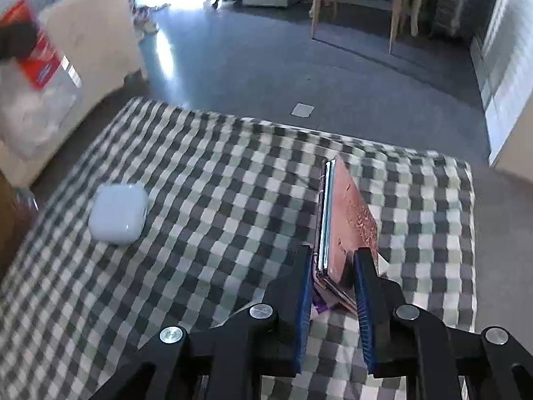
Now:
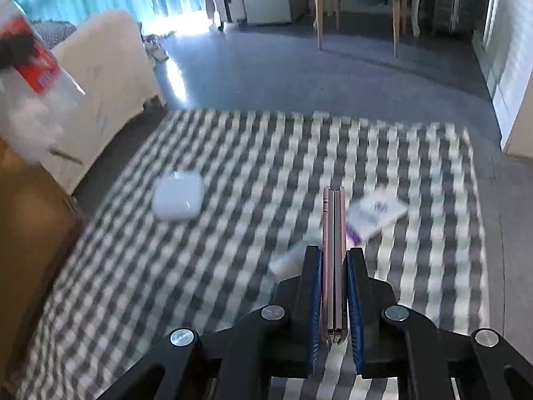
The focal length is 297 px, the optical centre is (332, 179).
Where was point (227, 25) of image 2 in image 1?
[221, 3]
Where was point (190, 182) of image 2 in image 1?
[131, 198]
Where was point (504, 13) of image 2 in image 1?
[509, 24]
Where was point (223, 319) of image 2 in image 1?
hidden
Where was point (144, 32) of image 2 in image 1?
[137, 3]
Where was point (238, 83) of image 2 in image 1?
[224, 64]
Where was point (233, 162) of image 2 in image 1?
[186, 172]
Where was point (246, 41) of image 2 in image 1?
[238, 22]
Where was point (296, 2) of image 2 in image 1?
out of view
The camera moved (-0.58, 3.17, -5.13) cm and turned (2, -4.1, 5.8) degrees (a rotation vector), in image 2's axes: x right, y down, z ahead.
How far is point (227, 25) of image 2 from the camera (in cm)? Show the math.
Same point in image 1: (221, 3)
Lens distortion: too large to triangulate
Depth ≈ 225.3 cm
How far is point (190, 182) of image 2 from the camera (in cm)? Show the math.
Same point in image 1: (131, 198)
Lens distortion: too large to triangulate
Depth ≈ 24.1 cm
